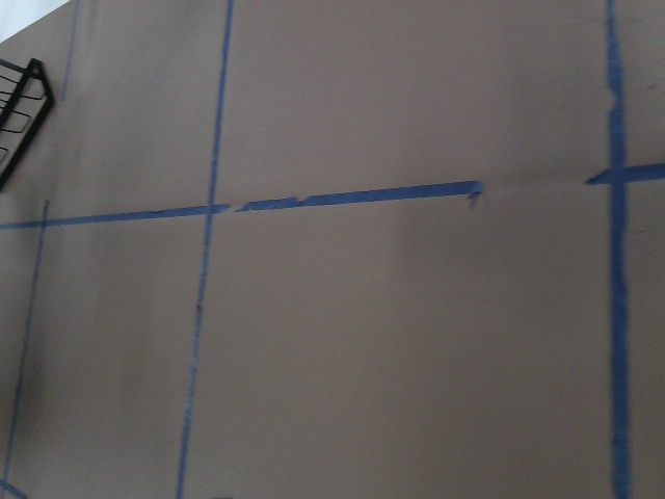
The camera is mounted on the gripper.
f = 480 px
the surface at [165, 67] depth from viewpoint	24.9in
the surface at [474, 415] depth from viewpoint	13.4in
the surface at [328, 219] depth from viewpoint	17.4in
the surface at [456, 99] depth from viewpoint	15.2in
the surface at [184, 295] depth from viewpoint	21.3in
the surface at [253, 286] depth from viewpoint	19.0in
